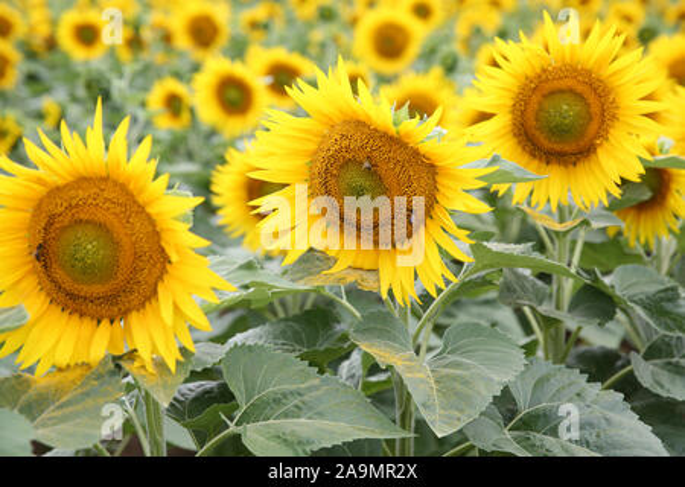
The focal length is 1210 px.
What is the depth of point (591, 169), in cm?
100.3
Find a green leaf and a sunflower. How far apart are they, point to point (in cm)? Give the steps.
Green leaf: pixel (553, 414), depth ≈ 90.4 cm
Sunflower: pixel (361, 171), depth ≈ 87.6 cm
Offset across the image ≈ 23.1 cm
Depth offset = 90.4 − 87.6 = 2.8 cm
Straight-line distance = √(offset across the image² + depth offset²) = √(23.1² + 2.8²) = 23.3 cm
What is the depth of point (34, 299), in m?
0.83
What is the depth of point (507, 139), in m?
1.02
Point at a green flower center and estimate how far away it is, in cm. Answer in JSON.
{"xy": [87, 253], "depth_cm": 81.5}
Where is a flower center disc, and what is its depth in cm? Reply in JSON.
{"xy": [96, 248], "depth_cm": 81.6}
